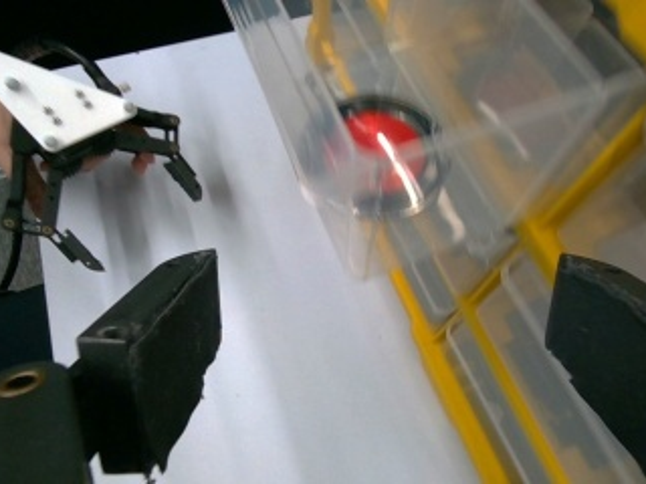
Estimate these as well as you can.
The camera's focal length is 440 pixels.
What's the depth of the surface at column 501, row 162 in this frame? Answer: About 128 mm.
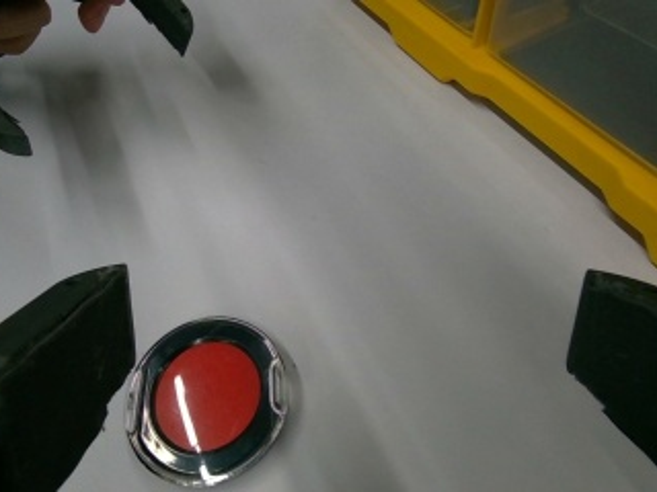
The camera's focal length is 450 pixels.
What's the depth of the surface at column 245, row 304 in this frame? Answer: About 190 mm.
